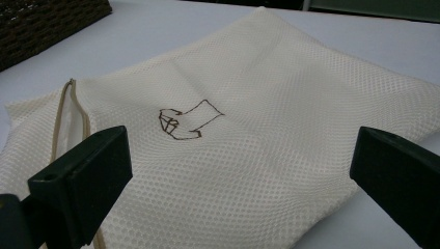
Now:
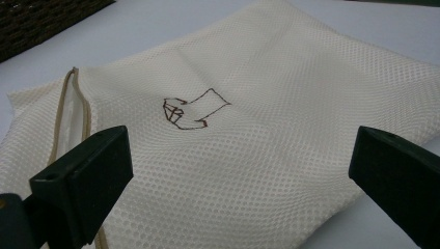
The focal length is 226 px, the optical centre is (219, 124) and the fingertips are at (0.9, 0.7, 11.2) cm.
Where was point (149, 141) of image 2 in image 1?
[146, 151]
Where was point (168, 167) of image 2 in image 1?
[164, 176]
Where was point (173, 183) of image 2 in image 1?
[169, 191]
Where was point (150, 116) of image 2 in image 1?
[147, 127]
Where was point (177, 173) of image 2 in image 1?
[173, 182]
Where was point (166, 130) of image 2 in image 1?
[162, 140]
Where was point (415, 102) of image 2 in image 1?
[395, 112]
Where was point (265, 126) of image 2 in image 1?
[256, 136]
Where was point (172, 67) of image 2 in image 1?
[167, 79]
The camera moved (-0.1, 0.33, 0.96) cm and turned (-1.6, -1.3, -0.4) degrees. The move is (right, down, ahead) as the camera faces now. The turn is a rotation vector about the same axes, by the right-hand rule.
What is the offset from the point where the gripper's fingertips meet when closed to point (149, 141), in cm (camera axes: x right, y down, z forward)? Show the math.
In image 1: (146, 151)
Lens distortion: small
Without the rotation = (146, 151) rotated by (1.6, 1.3, 0.4) degrees = (152, 144)
Shift in x = 152 − 149 = 3 px, too small to triangulate
Depth by eye ≈ 18.0 cm
Right of the camera = (x − centre x) × depth / focal length = (149 − 219) × 18.0 / 226 = -5.6 cm
Down from the camera = (y − centre y) × depth / focal length = (141 − 124) × 18.0 / 226 = 1.4 cm
Offset = (right, down, depth) − fingertips = (-5.6, 1.4, 18.0) − (0.9, 0.7, 11.2) = (-6.5, 0.7, 6.8) cm
If I closed now, would that point be between the fingertips? no
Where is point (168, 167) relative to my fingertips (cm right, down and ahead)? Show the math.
In image 1: (164, 176)
Lens distortion: small
Without the rotation = (164, 176) rotated by (1.6, 1.3, 0.4) degrees = (169, 169)
Shift in y = 169 − 167 = 2 px, too small to triangulate
Depth by eye ≈ 16.0 cm
Right of the camera = (x − centre x) × depth / focal length = (168 − 219) × 16.0 / 226 = -3.6 cm
Down from the camera = (y − centre y) × depth / focal length = (167 − 124) × 16.0 / 226 = 3.0 cm
Offset = (right, down, depth) − fingertips = (-3.6, 3.0, 16.0) − (0.9, 0.7, 11.2) = (-4.5, 2.3, 4.8) cm
If I closed now, would that point be between the fingertips? no
